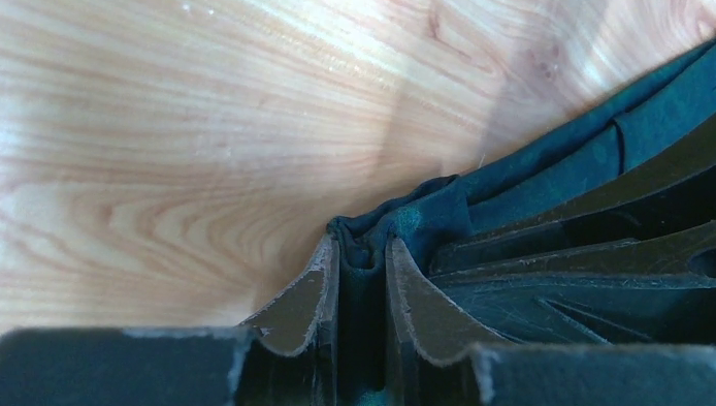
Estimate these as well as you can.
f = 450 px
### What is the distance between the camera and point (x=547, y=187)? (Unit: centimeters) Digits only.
21.1

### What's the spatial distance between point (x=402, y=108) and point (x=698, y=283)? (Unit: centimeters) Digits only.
10.3

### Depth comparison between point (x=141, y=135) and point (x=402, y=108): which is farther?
point (x=402, y=108)

